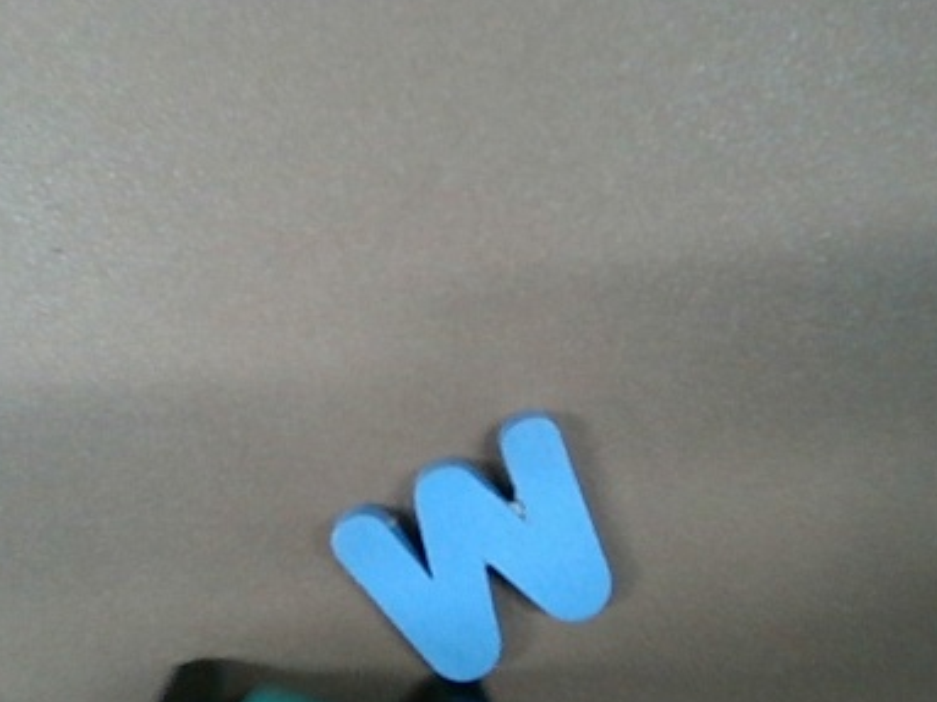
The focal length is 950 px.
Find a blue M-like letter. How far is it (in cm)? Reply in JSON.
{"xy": [539, 539], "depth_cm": 14.3}
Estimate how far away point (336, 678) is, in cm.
15.4
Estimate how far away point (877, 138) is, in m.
0.14
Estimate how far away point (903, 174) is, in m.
0.14
